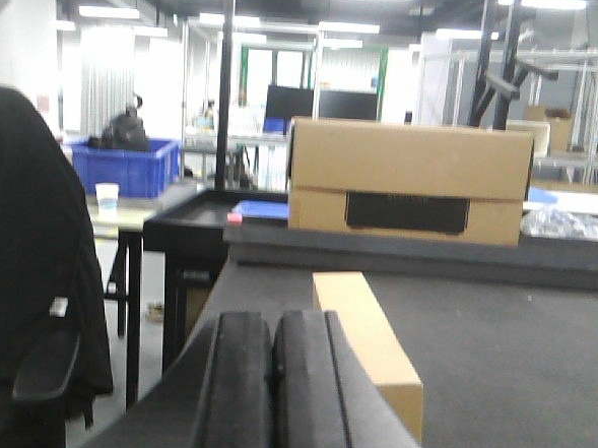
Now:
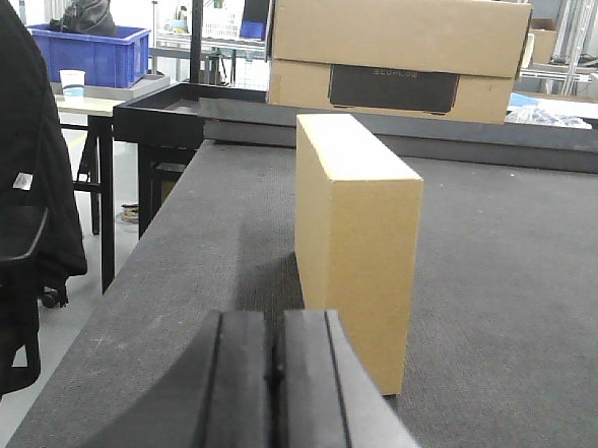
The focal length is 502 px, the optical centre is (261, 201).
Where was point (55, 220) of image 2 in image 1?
[86, 344]
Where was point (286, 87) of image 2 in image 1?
[306, 211]
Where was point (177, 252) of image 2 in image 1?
hidden
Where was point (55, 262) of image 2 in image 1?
[84, 386]
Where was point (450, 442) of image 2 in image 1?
out of view
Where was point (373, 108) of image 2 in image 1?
[388, 229]
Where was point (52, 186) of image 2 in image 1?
[85, 309]
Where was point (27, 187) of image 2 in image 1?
[63, 312]
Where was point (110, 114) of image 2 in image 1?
[140, 227]
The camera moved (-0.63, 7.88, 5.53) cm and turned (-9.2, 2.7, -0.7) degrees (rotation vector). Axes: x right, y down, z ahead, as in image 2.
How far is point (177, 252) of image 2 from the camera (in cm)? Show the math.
In image 1: hidden, so can't triangulate
Depth by eye ≈ 52.8 cm
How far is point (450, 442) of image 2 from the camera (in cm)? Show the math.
In image 1: out of view, so can't triangulate
Depth by eye ≈ 30.4 cm
